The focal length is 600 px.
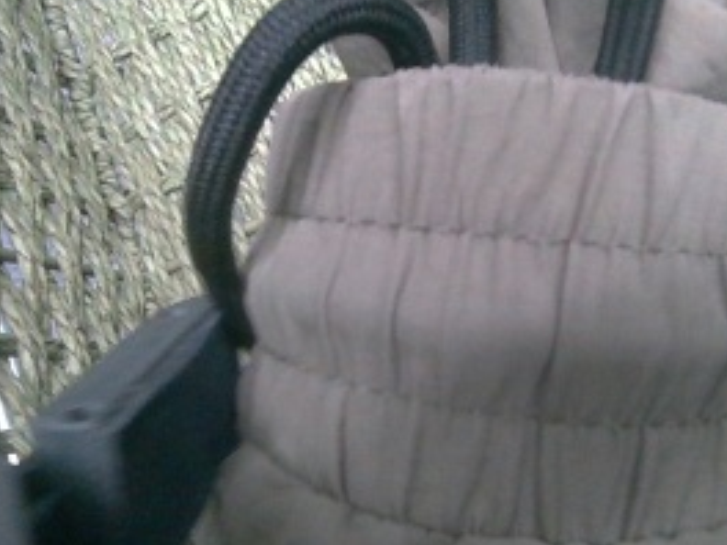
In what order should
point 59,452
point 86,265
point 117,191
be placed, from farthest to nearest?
point 117,191, point 86,265, point 59,452

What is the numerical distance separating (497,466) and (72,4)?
8.34 inches

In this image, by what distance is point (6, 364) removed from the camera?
12.7 centimetres

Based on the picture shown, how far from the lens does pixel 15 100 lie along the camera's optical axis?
0.17 metres

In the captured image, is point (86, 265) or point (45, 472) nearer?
point (45, 472)

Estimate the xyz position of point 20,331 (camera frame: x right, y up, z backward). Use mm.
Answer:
(-73, -13, -135)

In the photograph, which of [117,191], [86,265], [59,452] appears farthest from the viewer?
[117,191]

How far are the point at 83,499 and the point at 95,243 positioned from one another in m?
0.13

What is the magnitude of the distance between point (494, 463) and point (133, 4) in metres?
0.20

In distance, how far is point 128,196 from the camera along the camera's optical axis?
194mm

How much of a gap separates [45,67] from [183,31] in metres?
0.04

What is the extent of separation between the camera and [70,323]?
0.15 metres

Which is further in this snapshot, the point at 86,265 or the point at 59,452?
the point at 86,265

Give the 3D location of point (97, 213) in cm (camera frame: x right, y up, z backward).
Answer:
(-7.7, 1.7, -18.3)

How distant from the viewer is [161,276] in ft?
0.62

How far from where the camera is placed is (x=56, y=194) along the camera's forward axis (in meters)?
0.17

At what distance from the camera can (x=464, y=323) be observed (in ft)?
0.20

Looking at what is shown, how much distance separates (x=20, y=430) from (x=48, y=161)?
8.1 cm

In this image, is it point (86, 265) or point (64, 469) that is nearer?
point (64, 469)

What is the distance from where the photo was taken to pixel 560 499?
6.0 cm

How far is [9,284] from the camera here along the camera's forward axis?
0.14 metres

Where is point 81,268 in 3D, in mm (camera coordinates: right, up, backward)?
(-73, 1, -164)

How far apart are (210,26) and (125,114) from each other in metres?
0.04
